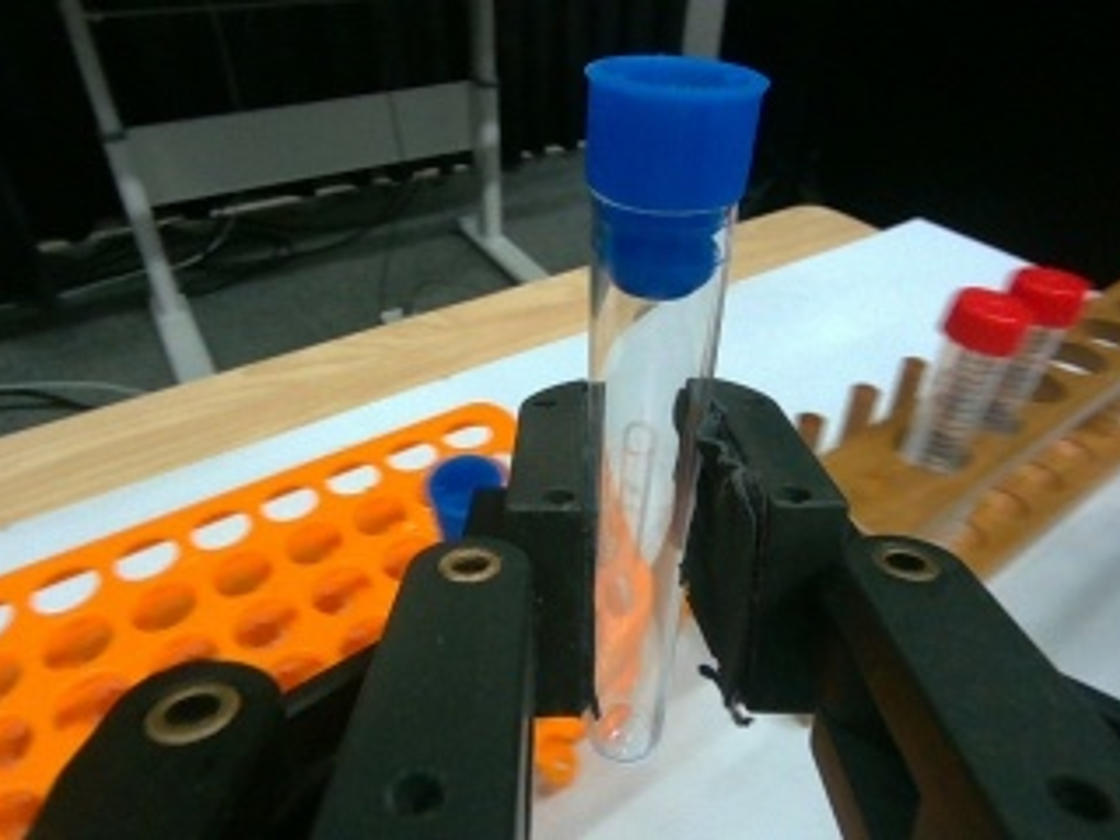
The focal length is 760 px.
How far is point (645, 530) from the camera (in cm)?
8.3
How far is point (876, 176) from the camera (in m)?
1.274
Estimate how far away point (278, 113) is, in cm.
151.6
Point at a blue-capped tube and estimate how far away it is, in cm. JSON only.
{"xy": [677, 106], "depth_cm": 5.4}
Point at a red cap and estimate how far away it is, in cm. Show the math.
Location: (988, 320)
Endpoints: (955, 308), (1020, 334)
Size in pixels = sqrt((1020 - 955)^2 + (334 - 308)^2) = 70 px
Actual size ≈ 1.7 cm
Distance from the camera = focal length * actual size / size in pixels = 760 * 1.7 / 70 = 18.5 cm
